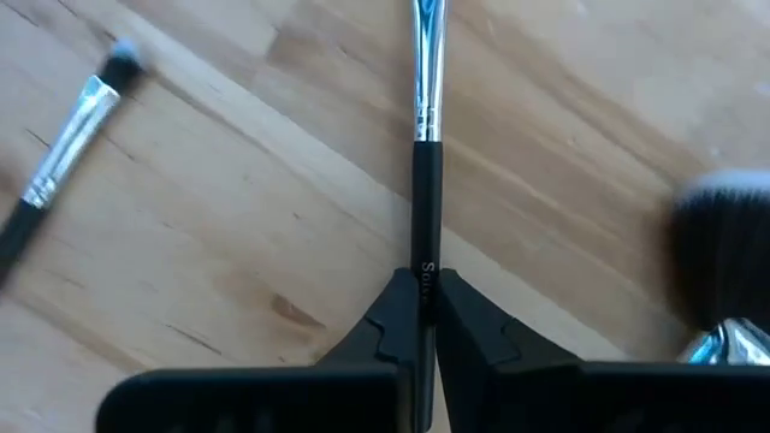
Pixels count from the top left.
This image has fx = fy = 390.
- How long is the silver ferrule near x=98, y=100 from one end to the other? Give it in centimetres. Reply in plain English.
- Best guess, 4 cm.
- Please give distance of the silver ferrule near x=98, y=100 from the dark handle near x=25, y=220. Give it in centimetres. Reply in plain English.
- Approximately 4 cm.
